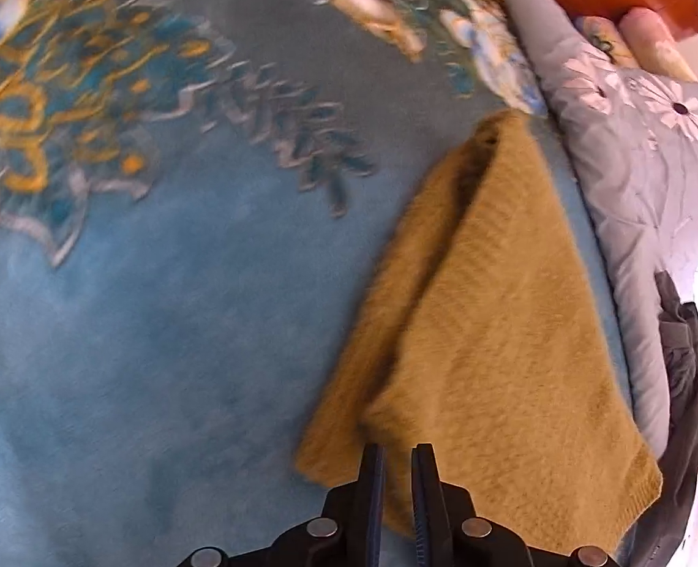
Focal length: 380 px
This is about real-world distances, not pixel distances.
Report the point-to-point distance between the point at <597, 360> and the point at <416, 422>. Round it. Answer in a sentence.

The point at <416, 422> lies at a distance from the point at <597, 360> of about 21cm.

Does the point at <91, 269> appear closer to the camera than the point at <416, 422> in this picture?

yes

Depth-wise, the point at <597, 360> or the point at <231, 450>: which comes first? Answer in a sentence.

When the point at <597, 360> and the point at <231, 450> are compared by distance to the camera, the closer is the point at <231, 450>.

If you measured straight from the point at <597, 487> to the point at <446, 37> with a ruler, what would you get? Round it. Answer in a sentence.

Taking depth into account, the point at <597, 487> and the point at <446, 37> are 45cm apart.

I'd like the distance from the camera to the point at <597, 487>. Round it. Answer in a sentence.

Seen from the camera, the point at <597, 487> lies at a depth of 24cm.

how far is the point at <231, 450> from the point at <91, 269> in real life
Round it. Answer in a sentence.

A string stretched from the point at <91, 269> to the point at <231, 450> would measure 8cm.

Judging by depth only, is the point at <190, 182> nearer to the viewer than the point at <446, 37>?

yes

